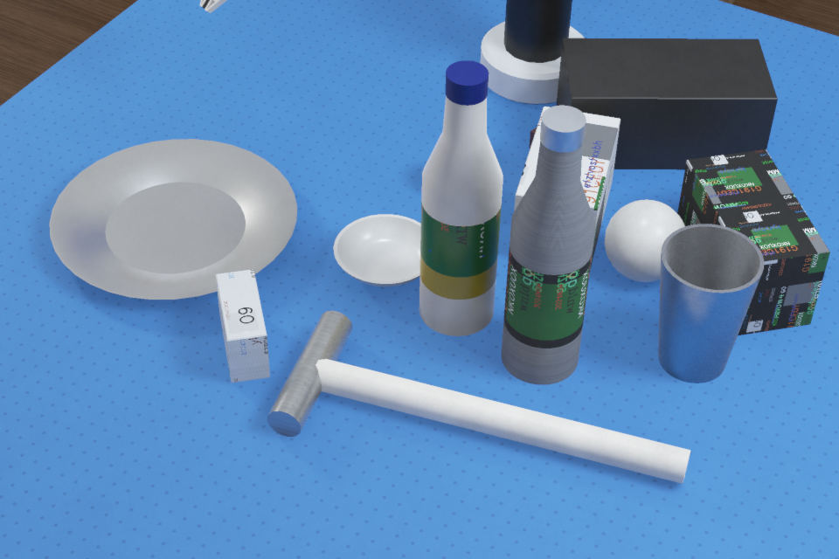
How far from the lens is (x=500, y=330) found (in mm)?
1186

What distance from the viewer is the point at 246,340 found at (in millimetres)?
1112

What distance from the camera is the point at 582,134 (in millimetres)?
1006

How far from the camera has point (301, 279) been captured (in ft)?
4.02

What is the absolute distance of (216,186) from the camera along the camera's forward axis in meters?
1.30

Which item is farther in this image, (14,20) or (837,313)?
(14,20)

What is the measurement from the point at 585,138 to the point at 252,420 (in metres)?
0.37

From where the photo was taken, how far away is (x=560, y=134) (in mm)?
998

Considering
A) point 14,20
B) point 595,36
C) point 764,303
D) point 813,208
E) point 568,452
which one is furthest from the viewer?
point 14,20

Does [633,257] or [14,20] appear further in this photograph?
[14,20]

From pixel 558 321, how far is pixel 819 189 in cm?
35.2

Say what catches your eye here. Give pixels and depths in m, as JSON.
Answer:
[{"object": "plate", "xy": [172, 218], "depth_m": 1.271}, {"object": "box", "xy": [767, 223], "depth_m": 1.164}]

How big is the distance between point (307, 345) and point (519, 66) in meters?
0.39

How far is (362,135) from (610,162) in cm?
24.6

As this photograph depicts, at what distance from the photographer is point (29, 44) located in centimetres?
310.8

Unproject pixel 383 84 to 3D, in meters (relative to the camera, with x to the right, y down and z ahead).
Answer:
(-0.034, -0.186, 1.424)

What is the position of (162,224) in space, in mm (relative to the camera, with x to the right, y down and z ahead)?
(-217, -46, 1265)

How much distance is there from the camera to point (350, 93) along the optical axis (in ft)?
4.63
